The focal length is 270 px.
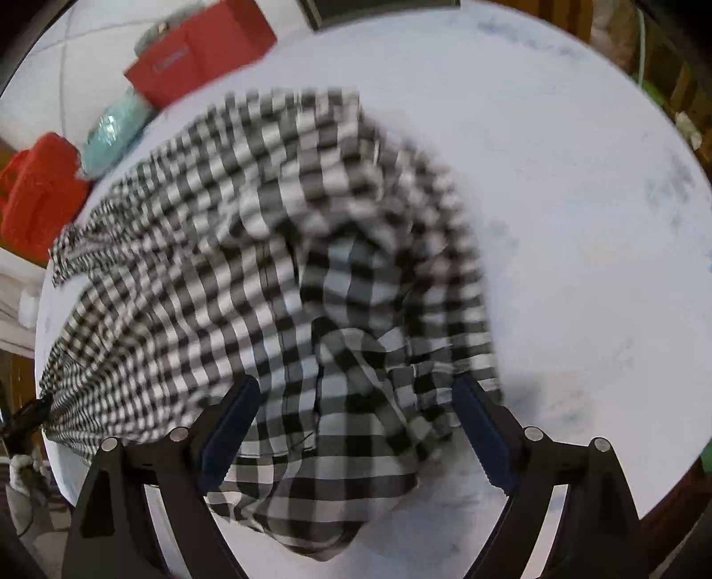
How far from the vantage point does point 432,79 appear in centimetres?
18.1

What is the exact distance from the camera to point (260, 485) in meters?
0.120

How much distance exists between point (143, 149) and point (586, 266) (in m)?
0.589

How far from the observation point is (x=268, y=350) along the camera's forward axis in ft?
0.477

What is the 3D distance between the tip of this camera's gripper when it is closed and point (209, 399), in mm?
98

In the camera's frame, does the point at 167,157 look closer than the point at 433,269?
No

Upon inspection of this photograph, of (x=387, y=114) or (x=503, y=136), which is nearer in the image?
(x=503, y=136)

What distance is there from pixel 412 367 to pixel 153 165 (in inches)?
11.36

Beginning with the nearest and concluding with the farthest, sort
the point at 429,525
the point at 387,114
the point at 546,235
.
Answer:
the point at 429,525
the point at 546,235
the point at 387,114

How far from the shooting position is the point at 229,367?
150 mm

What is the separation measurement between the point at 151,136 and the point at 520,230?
1.826 ft

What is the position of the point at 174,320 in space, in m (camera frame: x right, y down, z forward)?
(-0.130, 0.014, 0.167)

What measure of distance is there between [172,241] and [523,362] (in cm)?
24.6

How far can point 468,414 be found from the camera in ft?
0.297

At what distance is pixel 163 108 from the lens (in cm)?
35.0

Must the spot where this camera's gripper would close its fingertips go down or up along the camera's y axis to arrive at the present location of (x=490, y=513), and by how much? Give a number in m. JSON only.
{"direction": "down", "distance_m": 0.074}

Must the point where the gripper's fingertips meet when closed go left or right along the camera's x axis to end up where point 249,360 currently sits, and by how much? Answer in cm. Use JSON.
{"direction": "left", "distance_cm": 6.2}

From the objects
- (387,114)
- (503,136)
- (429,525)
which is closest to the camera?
(429,525)

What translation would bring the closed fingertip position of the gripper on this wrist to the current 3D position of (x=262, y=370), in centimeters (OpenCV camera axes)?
(-5.3, 0.2, 1.5)

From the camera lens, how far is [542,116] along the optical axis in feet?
0.479

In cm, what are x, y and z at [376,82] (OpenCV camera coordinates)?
(1.9, -20.1, 19.6)

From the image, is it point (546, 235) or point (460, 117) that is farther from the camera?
point (460, 117)

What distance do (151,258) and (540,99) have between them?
364 millimetres

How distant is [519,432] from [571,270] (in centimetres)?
10.3

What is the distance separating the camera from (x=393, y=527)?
0.355 ft

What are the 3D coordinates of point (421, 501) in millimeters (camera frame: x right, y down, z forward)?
(33, 102, 110)

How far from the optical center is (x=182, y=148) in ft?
0.603
